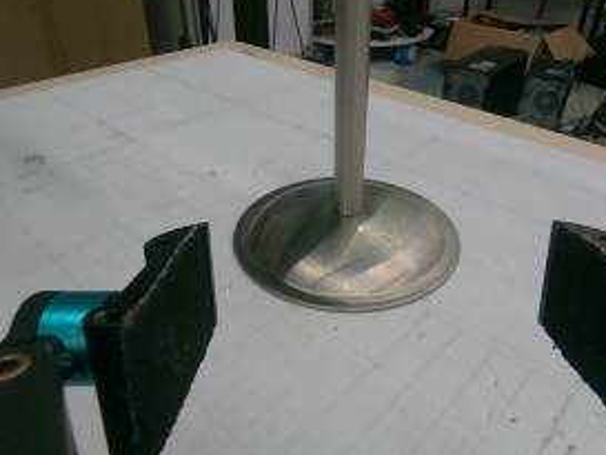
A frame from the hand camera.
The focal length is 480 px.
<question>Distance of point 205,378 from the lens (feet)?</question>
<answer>0.7 ft</answer>
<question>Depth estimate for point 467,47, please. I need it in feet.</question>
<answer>8.5 ft</answer>
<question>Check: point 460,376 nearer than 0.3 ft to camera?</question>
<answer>no</answer>
